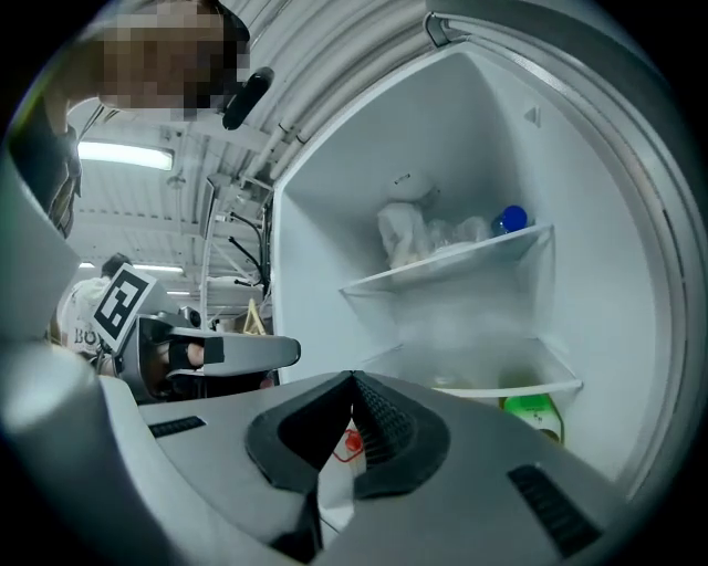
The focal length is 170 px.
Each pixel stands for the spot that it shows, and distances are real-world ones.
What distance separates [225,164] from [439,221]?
7.660ft

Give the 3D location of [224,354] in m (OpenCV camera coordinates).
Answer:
(-0.093, 0.050, 0.098)

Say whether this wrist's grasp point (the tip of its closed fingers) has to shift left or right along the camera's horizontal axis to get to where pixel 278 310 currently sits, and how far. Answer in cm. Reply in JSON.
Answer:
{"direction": "left", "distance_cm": 12.8}

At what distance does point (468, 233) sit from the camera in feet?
0.899

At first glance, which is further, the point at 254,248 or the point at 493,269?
the point at 254,248

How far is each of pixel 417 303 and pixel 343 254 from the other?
0.996 ft

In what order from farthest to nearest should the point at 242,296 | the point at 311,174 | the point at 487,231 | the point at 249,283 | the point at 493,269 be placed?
the point at 242,296 → the point at 249,283 → the point at 493,269 → the point at 311,174 → the point at 487,231

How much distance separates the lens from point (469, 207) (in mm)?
418

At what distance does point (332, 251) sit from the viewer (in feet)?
1.351

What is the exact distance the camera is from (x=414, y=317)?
0.548 metres

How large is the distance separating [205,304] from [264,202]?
4.736 ft

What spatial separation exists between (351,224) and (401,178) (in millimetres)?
205

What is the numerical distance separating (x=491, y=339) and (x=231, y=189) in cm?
233.8

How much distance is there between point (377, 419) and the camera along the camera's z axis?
0.076 meters

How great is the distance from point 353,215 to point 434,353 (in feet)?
1.618

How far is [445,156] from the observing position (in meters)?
0.269

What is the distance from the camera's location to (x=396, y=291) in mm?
593

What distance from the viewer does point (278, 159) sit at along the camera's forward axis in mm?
1303

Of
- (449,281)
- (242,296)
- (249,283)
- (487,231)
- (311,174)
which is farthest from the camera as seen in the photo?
(242,296)

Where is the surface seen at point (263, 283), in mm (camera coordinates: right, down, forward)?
(-391, -9, 684)

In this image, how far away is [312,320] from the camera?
0.327 metres

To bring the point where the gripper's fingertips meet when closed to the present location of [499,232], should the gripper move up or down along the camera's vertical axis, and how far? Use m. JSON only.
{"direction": "up", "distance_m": 0.147}

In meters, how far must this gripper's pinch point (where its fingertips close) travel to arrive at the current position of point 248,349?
0.073

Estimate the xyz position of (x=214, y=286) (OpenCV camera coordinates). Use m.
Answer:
(-0.891, 0.008, 0.894)

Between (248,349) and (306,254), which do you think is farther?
(306,254)

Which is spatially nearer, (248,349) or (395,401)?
(395,401)

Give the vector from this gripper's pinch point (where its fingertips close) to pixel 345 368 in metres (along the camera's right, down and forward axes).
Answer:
(-0.009, 0.137, 0.252)
